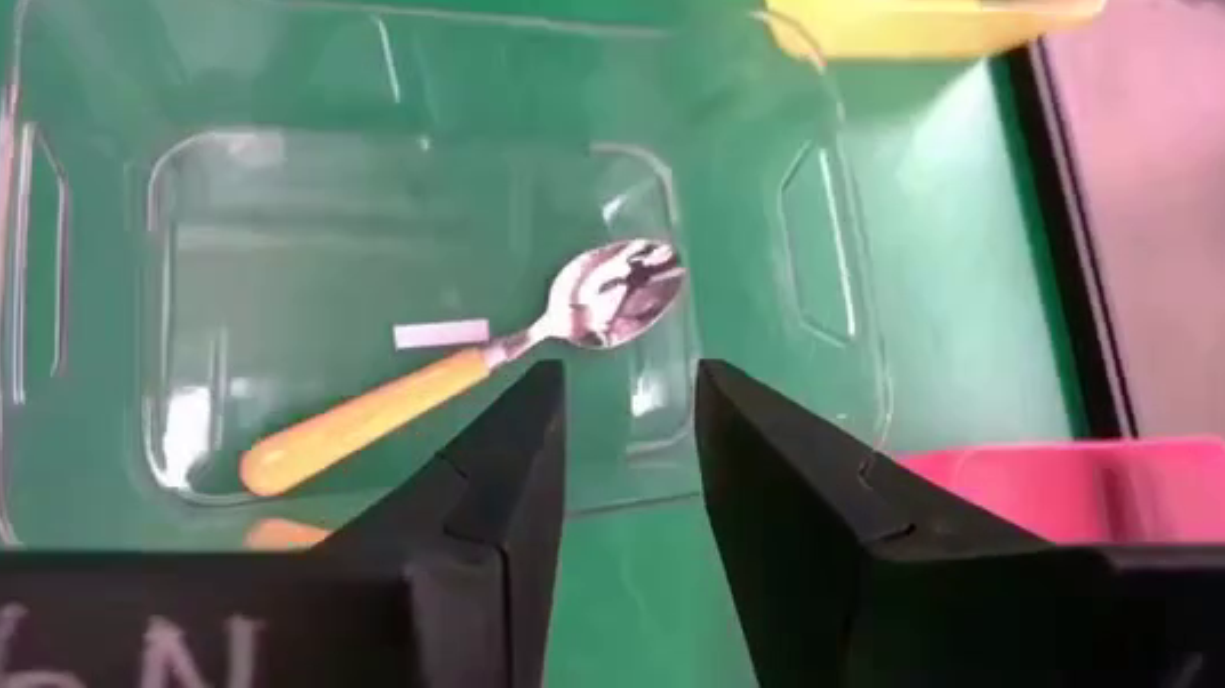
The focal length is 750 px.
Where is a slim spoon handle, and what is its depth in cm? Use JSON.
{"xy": [302, 449], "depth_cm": 26.8}
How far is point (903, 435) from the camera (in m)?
0.381
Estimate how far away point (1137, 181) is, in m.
1.825
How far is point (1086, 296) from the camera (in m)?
0.431
